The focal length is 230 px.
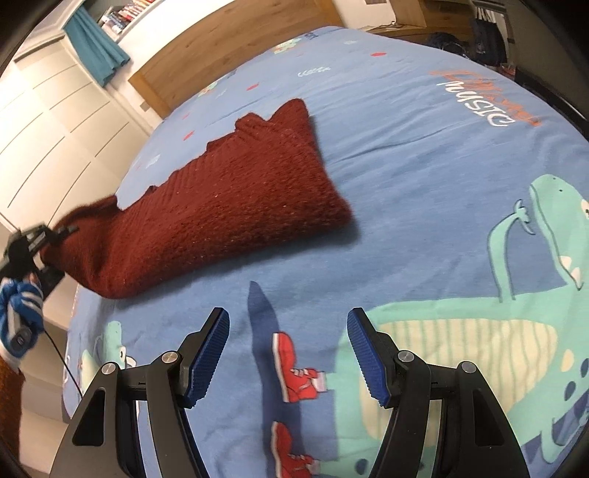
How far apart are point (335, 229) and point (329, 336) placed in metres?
0.078

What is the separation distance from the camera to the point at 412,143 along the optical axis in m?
0.178

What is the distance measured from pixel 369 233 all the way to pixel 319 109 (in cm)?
23.9

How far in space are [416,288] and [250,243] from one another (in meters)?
0.124

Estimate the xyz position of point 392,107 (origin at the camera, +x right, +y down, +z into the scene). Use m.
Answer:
(0.127, -0.180, 0.222)

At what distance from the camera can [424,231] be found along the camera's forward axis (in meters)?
0.135

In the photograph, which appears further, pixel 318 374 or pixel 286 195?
pixel 286 195

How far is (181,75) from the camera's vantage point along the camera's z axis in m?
1.163

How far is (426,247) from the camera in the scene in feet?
0.424

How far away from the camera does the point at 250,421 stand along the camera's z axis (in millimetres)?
125

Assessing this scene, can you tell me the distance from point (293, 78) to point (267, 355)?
588 millimetres

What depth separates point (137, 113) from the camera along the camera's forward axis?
1.384 metres

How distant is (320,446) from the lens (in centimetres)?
10.0

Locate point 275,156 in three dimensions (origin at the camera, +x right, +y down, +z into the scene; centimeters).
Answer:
(-1.4, -8.6, 19.3)

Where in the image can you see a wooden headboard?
(228, 48)

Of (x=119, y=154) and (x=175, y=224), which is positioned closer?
(x=175, y=224)

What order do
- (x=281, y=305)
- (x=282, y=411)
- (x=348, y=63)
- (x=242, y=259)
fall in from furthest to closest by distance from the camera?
(x=348, y=63)
(x=242, y=259)
(x=281, y=305)
(x=282, y=411)

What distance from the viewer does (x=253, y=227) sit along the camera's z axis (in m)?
0.171

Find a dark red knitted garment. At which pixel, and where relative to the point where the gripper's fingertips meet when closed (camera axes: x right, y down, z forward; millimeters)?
(236, 195), offset (-47, -84, 55)

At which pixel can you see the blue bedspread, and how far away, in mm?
[423,154], 166 mm
